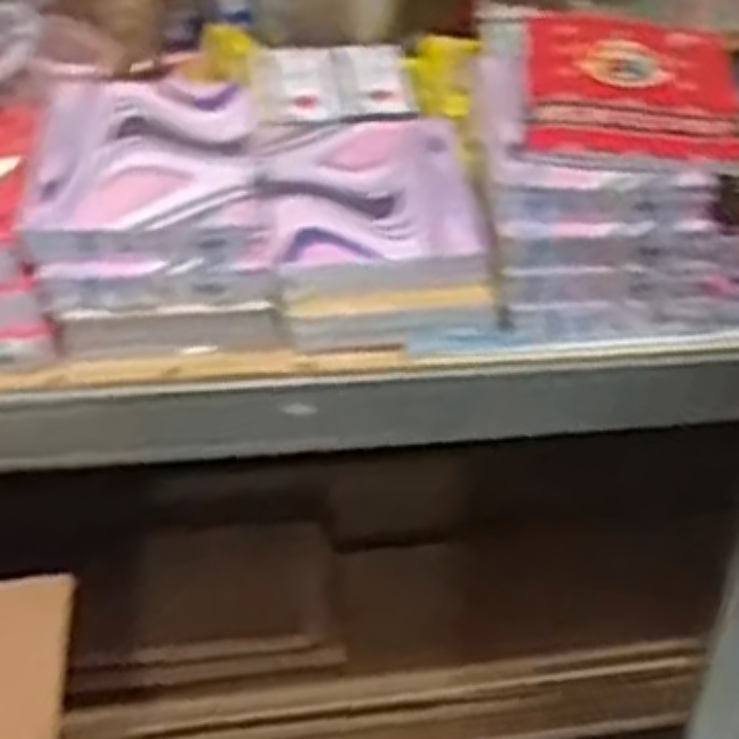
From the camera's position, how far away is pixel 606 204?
0.953m

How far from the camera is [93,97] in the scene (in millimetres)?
1082

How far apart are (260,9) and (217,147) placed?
1.134ft

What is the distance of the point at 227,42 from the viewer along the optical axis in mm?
1286

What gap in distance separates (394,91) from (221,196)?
0.937 ft

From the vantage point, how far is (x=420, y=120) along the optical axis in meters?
1.140

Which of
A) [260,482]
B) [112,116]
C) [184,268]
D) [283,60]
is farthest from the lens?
[260,482]

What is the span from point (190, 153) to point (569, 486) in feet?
1.445

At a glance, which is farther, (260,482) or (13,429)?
(260,482)

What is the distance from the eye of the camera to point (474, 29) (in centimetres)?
131.1

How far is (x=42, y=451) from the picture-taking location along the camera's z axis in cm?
100.9

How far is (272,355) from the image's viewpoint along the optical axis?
3.243 feet

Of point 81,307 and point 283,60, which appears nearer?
point 81,307

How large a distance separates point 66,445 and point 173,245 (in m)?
0.176

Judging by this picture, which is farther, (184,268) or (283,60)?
(283,60)

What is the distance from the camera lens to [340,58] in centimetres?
124.4

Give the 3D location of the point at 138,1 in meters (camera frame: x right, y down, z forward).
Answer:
(-0.211, -0.341, 1.271)

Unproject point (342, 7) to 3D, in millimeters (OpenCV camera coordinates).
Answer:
(-24, -352, 1311)

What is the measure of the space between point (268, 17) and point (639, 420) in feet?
1.925

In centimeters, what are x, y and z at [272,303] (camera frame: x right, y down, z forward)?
(-7.0, -4.8, 98.1)

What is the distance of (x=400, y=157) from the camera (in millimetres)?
1088

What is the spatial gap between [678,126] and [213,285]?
14.64 inches

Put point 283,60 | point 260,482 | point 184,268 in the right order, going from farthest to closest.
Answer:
point 260,482 → point 283,60 → point 184,268
